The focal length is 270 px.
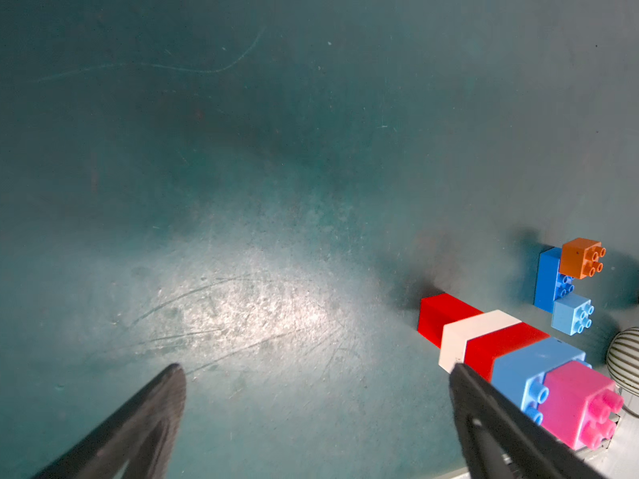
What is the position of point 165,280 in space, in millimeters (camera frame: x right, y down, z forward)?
(-85, 21, 148)

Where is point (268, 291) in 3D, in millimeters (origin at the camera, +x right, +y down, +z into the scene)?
(-33, 31, 175)

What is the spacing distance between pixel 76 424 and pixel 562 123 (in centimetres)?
44.1

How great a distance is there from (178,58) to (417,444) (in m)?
0.364

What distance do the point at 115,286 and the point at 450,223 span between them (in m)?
0.240

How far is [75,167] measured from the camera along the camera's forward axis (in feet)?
0.398

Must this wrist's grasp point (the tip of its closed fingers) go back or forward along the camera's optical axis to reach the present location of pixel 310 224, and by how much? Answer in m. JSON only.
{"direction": "forward", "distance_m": 0.080}

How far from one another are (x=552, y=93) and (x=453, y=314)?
21.8 cm

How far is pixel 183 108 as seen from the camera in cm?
13.4

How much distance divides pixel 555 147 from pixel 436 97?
0.555 feet

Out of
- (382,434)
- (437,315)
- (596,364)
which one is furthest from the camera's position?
(596,364)

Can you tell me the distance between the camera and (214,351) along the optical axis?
169 millimetres

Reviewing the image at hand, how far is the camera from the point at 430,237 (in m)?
0.225

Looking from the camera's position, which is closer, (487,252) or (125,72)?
(125,72)

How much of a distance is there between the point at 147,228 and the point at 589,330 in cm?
57.2

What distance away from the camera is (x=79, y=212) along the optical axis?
12.6cm

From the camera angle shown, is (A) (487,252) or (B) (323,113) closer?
(B) (323,113)

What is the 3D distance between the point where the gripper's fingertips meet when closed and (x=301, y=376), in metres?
0.115

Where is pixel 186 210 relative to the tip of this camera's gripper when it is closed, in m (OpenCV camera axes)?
(-0.072, -0.063, 0.048)

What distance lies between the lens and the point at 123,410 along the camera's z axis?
72 millimetres

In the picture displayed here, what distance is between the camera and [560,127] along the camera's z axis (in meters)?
0.267

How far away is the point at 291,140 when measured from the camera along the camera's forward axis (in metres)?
0.160

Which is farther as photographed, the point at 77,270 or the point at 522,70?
the point at 522,70

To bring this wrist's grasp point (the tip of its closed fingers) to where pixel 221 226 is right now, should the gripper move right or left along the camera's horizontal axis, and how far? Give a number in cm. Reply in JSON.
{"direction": "left", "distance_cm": 5.6}

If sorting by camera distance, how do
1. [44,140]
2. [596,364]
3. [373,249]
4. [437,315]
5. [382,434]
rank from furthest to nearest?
1. [596,364]
2. [382,434]
3. [437,315]
4. [373,249]
5. [44,140]

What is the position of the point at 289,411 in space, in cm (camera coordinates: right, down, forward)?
(-2.3, 12.1, 20.4)

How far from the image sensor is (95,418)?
0.149 meters
